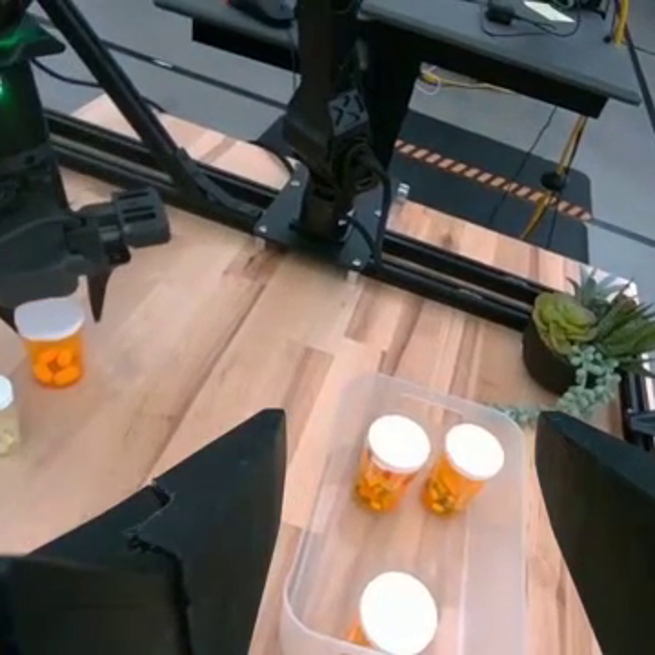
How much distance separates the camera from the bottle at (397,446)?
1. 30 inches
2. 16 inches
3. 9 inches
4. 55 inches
2. 16 inches
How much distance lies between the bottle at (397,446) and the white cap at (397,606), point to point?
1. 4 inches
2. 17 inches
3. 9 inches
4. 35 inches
1. 4 inches
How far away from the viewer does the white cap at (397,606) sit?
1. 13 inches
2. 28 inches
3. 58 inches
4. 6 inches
1. 13 inches
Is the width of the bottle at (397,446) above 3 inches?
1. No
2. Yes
1. No
